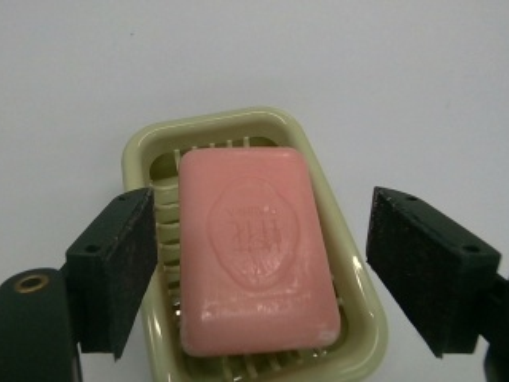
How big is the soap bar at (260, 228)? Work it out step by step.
True size ≈ 7.1 cm
Opposite edges: (260, 148), (260, 352)
Apparent size = 352 - 148 = 204 px
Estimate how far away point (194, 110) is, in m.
0.20
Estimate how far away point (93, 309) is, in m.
0.07
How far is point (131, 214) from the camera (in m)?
0.08
